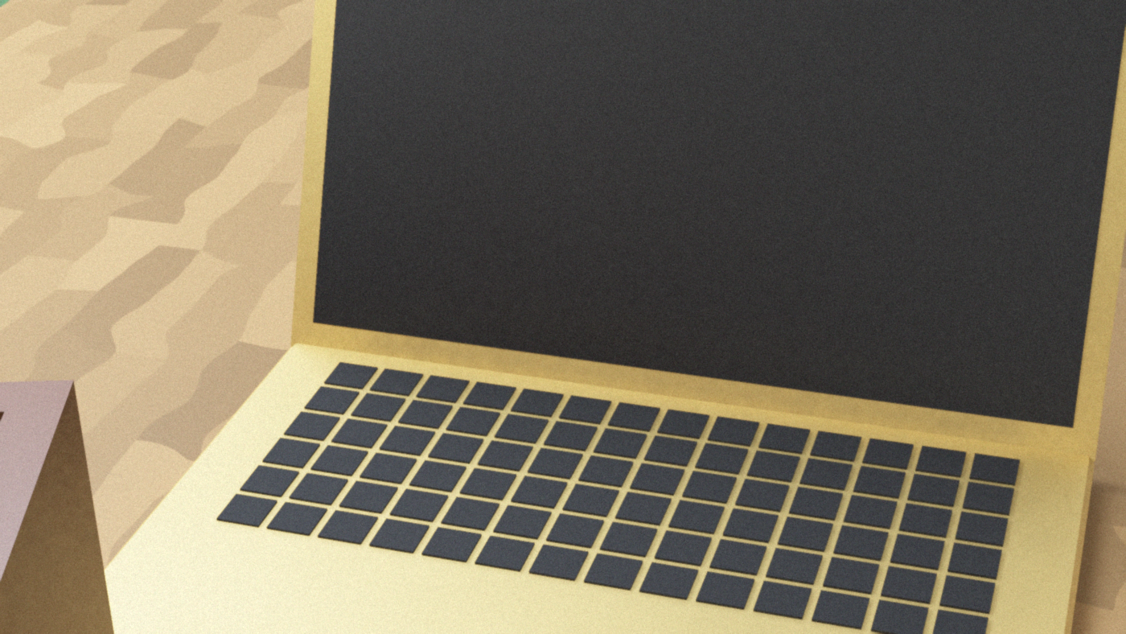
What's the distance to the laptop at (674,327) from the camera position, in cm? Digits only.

76.1

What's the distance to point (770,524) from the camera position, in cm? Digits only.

68.9

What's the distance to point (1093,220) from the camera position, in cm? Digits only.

71.3

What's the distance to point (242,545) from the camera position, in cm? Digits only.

68.6

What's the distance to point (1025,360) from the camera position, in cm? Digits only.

72.6

